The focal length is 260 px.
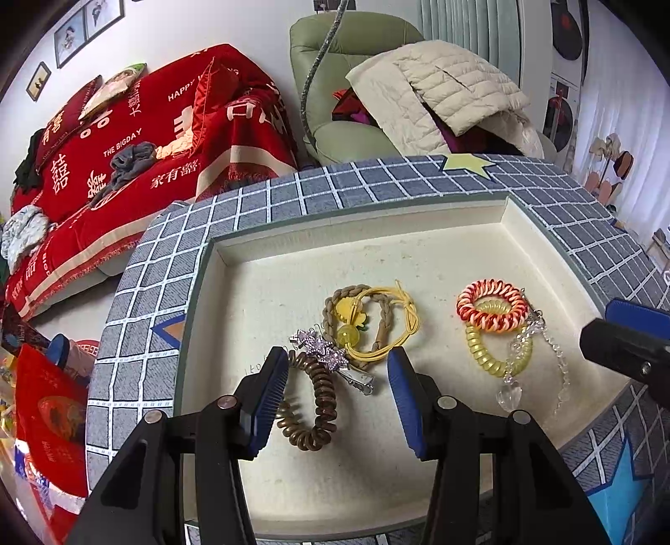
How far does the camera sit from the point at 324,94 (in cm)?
82.1

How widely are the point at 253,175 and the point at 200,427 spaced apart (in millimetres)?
806

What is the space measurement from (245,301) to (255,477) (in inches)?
5.12

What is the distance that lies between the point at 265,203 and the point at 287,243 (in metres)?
0.108

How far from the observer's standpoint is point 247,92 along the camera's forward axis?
0.910 meters

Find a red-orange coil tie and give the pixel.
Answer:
(490, 302)

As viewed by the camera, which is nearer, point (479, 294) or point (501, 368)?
point (501, 368)

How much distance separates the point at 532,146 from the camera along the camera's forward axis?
1.727 feet

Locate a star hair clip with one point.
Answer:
[323,350]

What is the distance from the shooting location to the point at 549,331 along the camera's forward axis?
0.485 ft

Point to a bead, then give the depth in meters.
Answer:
[348, 336], 0.153 meters

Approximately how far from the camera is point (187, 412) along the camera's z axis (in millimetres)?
116

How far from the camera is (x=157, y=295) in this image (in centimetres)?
21.2

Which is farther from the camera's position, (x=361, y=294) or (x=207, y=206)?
(x=207, y=206)

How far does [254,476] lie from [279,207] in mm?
265

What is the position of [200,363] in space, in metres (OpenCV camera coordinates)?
(-0.089, 0.050, 0.146)

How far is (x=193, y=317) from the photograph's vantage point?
154mm

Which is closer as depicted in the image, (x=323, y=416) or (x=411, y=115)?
(x=323, y=416)

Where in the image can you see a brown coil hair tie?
[314,415]

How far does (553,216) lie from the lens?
24.1cm

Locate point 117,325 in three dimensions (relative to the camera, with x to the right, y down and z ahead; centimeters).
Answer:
(-22.1, 3.8, 18.7)

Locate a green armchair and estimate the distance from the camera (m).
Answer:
[343,83], 0.824 m

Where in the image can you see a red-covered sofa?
[126,147]
